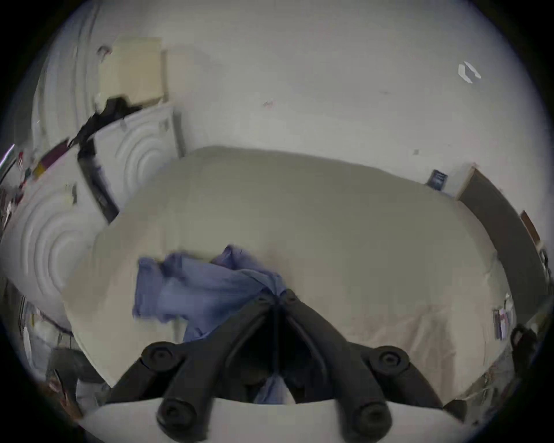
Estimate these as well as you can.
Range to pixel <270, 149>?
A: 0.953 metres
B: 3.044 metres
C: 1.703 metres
A
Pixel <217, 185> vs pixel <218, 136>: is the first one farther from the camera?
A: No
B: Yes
A
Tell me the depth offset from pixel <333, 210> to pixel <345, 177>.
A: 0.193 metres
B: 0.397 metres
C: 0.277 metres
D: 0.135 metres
A
